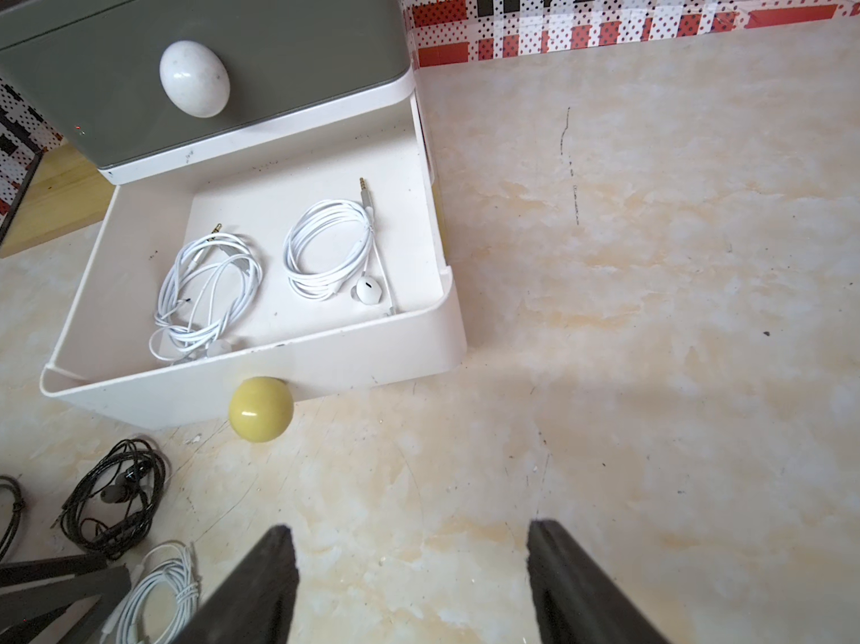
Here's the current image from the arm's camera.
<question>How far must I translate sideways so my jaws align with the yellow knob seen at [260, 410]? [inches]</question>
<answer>Left by 2.7 in</answer>
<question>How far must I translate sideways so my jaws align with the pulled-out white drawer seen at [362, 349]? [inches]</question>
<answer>Left by 0.8 in</answer>
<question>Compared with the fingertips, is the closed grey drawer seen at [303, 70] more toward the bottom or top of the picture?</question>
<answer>Top</answer>
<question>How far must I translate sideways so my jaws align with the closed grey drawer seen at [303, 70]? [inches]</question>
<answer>Left by 2.2 in</answer>
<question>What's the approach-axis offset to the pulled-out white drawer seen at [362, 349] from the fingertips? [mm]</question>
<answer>Approx. 86 mm</answer>
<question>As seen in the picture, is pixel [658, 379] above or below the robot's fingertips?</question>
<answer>Above</answer>
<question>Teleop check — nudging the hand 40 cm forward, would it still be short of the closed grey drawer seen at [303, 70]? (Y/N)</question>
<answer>N</answer>
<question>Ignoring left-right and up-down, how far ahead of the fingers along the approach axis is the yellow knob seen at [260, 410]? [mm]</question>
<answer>Approx. 77 mm</answer>
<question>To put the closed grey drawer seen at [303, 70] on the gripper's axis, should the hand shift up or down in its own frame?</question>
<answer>Up</answer>
